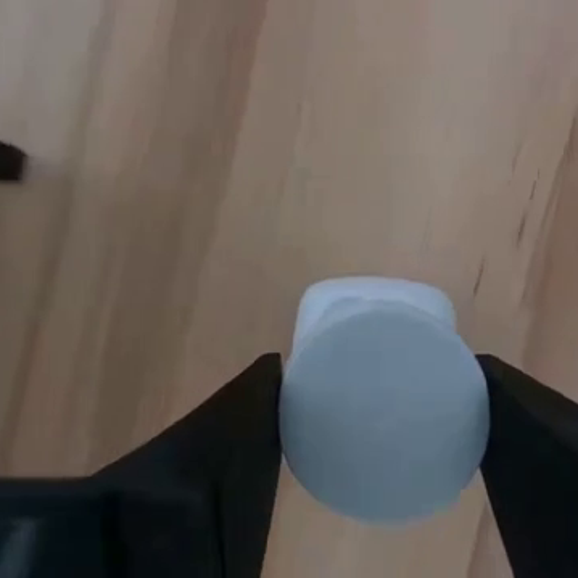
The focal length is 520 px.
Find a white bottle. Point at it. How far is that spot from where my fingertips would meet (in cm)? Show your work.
Where the fingertips would meet: pixel (383, 386), depth ≈ 11.0 cm
White bottle: pixel (383, 400), depth ≈ 9.3 cm
Forward = object depth - fingertip depth = 9.3 - 11.0 = -1.7 cm
Right of the fingertips ≈ -0.1 cm
Down from the fingertips ≈ 0.0 cm
Straight-line distance = sqrt(forward^2 + right^2 + down^2) = sqrt((-1.7)^2 + (-0.1)^2 + 0.0^2) = 1.7 cm
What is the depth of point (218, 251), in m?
0.177
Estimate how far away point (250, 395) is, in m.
0.084
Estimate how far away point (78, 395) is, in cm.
17.7
